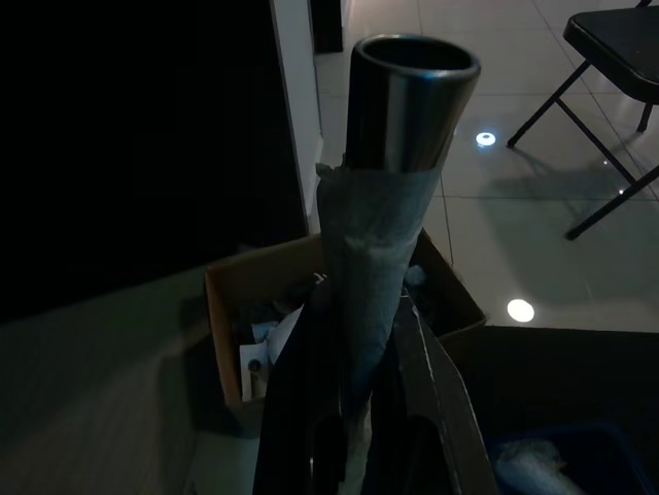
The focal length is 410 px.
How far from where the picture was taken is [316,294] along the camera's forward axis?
3.25 inches

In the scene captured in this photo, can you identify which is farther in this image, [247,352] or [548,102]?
[548,102]

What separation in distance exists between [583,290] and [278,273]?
66.3 centimetres

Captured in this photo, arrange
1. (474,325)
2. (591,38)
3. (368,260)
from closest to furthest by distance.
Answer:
(368,260) < (474,325) < (591,38)

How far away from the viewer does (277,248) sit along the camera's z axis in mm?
799

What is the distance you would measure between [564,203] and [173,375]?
1.03 metres

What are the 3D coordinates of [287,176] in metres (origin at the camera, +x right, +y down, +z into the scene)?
(-0.091, -0.152, 0.872)

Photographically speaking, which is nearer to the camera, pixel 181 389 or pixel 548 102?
pixel 181 389

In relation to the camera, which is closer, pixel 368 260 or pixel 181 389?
pixel 368 260

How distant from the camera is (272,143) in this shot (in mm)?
815

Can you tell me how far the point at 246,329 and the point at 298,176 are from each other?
33.2 cm

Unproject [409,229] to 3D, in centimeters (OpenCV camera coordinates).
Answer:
(1.2, -0.3, 6.2)

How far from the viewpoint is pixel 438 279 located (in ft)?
2.60

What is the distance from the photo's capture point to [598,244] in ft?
3.23

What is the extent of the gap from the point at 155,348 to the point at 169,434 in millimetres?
192

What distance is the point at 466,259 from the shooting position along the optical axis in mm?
983

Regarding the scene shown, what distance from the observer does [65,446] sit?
2.612 ft

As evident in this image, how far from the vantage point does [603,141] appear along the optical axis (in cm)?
123.8

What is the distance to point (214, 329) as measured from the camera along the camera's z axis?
2.341ft

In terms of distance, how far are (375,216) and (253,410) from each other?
25.84 inches

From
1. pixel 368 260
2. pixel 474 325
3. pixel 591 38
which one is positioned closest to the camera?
pixel 368 260

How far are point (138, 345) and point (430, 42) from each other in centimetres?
97.2

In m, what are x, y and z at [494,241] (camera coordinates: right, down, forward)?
(0.399, -0.018, 1.012)
